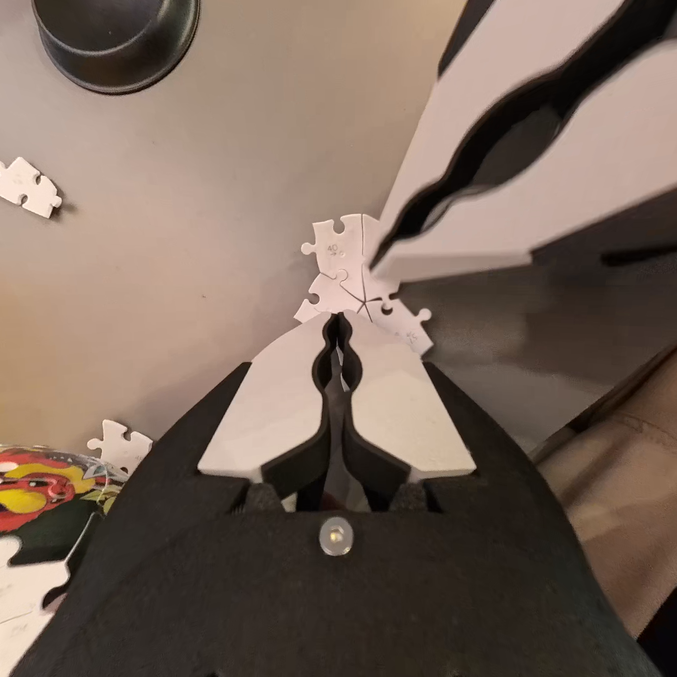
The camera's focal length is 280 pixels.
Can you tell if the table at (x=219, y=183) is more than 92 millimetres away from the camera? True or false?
true
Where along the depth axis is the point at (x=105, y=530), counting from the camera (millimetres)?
53 millimetres
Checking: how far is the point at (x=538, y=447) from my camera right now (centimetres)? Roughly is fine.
15 centimetres
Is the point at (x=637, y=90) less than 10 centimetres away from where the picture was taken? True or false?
true
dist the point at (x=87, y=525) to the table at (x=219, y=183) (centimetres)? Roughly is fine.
16 centimetres
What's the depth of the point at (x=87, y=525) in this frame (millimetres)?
90 millimetres
